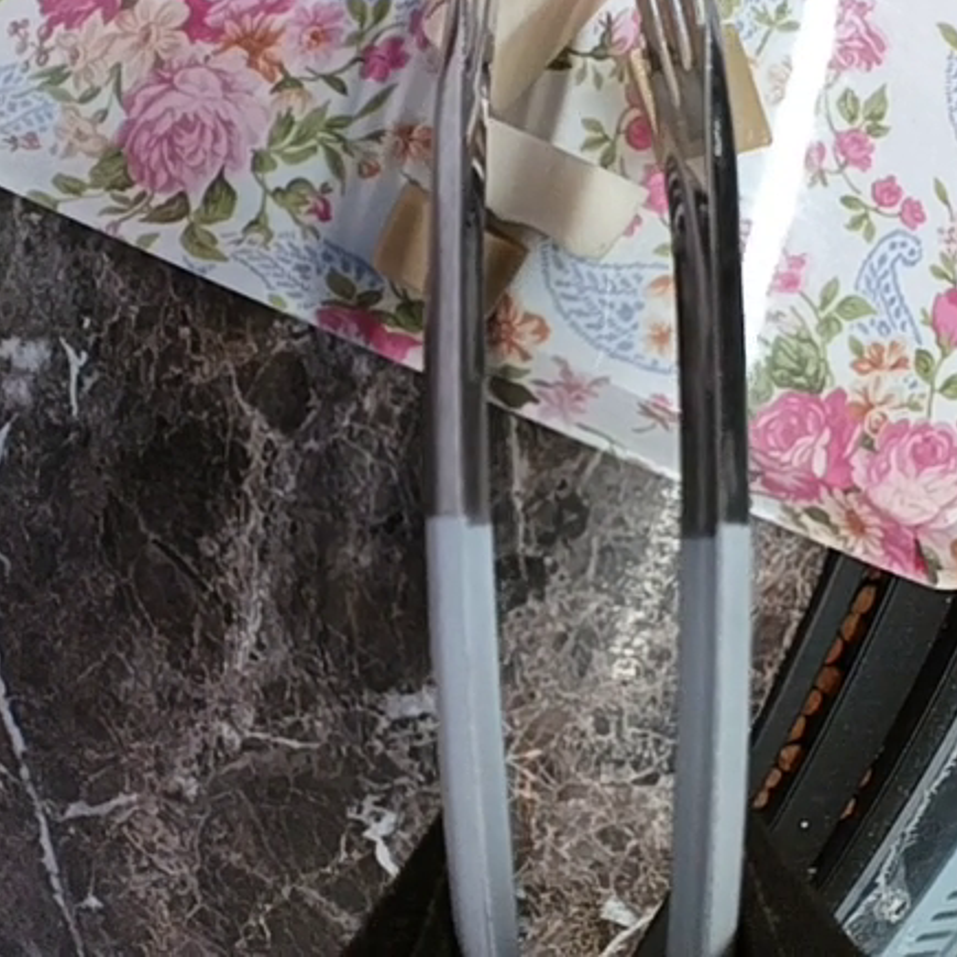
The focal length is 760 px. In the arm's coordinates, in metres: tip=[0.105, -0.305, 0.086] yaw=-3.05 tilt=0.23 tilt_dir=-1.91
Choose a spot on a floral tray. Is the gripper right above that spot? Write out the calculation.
Floral tray: at (194, 75)
Where the gripper would land: (561, 607)
Offset right in the picture ≈ -0.072 m
Offset up in the picture ≈ 0.118 m
Picture right, in the arm's axes = (cos(yaw), sin(yaw)) = (cos(-3.05), sin(-3.05)) = (-0.996, -0.091)
Picture up, in the arm's axes = (-sin(yaw), cos(yaw)) = (0.091, -0.996)
Move = offset right * picture right + offset up * picture up = -0.072 * (-0.996, -0.091) + 0.118 * (0.091, -0.996) = (0.082, -0.111) m
Target = tip + move = (0.105, -0.305) + (0.082, -0.111) = (0.187, -0.416) m
Distance to move = sqrt(0.082^2 + (-0.111)^2) = 0.138 m
Lined up (within 0.02 m)? 0.138 >= 0.02, so no
